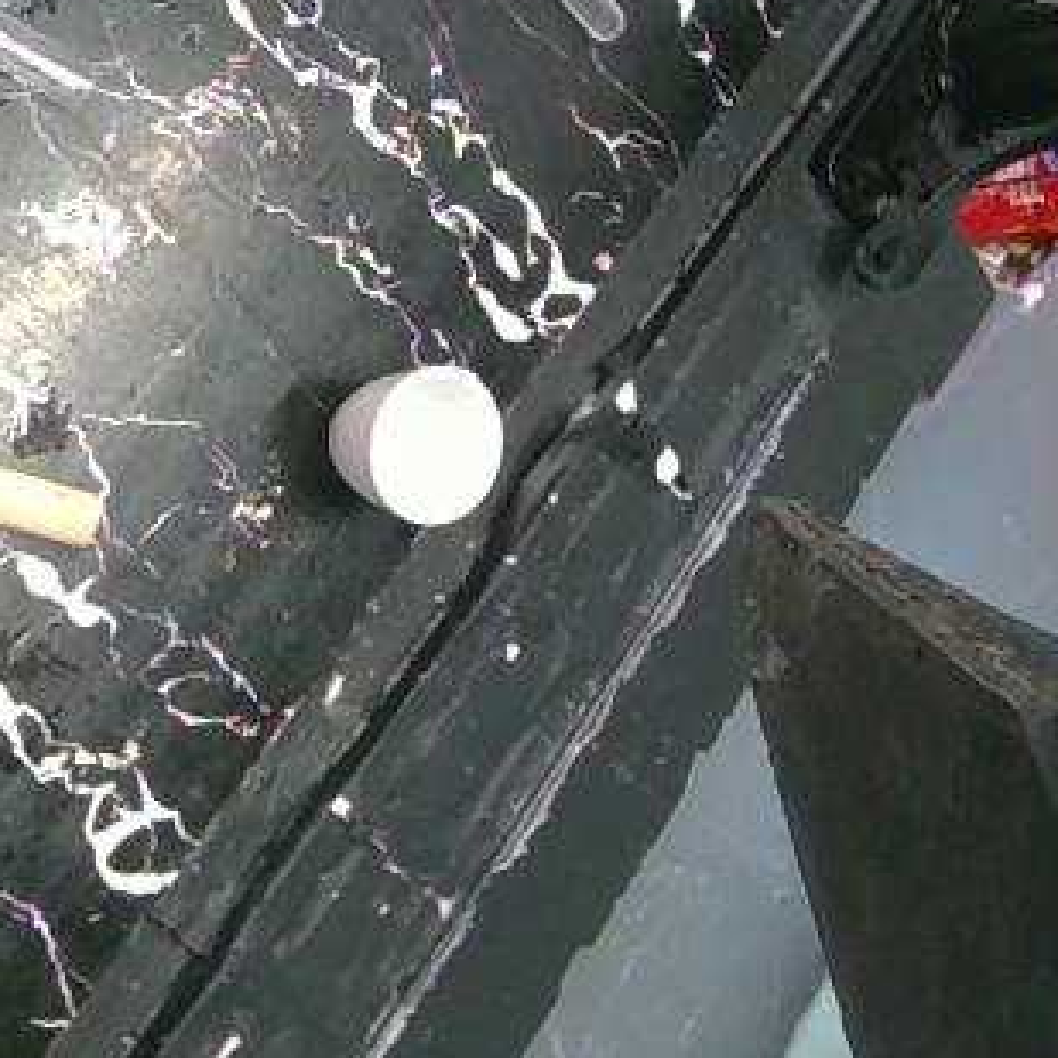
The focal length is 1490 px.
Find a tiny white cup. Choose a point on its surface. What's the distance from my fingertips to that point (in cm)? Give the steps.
Where the fingertips would meet: pixel (295, 520), depth ≈ 14.9 cm
Tiny white cup: pixel (422, 429), depth ≈ 42.0 cm
Ahead = object depth - fingertip depth = 42.0 - 14.9 = 27.1 cm
Right of the fingertips ≈ 3.2 cm
Down from the fingertips ≈ 0.7 cm
Total distance = √(ahead² + right² + down²) = √(27.1² + 3.2² + 0.7²) = 27.3 cm
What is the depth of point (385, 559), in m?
0.460
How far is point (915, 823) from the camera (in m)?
0.107
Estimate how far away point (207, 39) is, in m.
0.427
